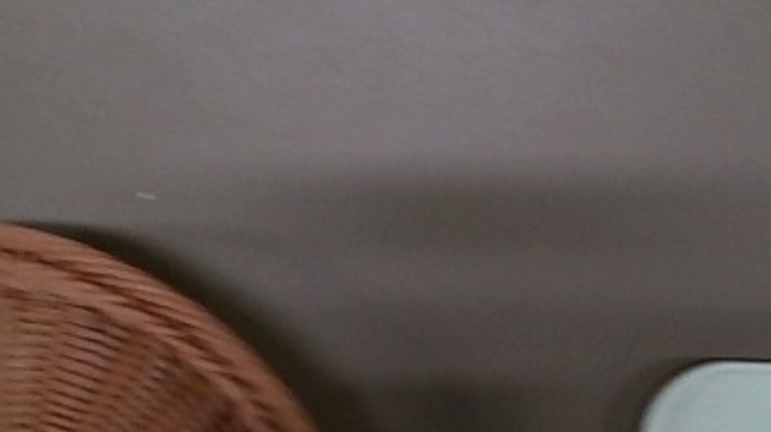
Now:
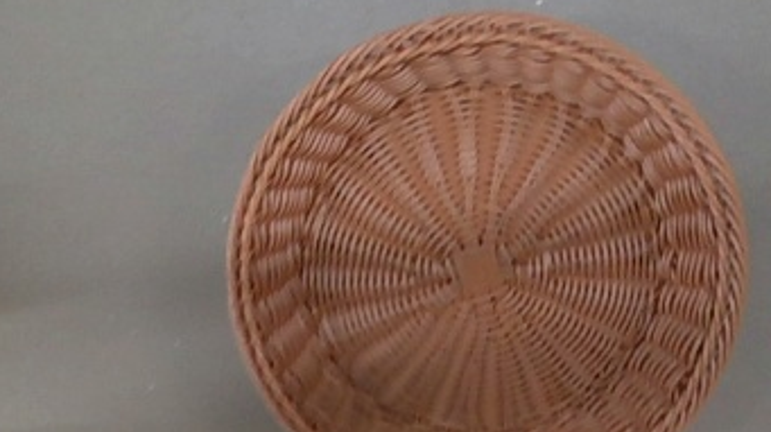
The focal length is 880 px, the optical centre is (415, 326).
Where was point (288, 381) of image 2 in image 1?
out of view
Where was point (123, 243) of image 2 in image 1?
out of view
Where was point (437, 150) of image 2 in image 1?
out of view
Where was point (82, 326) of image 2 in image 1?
out of view
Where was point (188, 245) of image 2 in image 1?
out of view
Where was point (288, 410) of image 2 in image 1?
out of view
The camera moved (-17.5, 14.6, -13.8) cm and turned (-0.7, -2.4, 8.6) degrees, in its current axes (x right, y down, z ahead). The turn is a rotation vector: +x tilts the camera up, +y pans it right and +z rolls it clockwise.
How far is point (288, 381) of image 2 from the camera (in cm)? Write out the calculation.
Match in image 1: out of view, so can't triangulate
Estimated depth ≈ 52.9 cm
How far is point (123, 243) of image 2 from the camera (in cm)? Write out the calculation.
Match in image 1: out of view, so can't triangulate
Estimated depth ≈ 56.0 cm
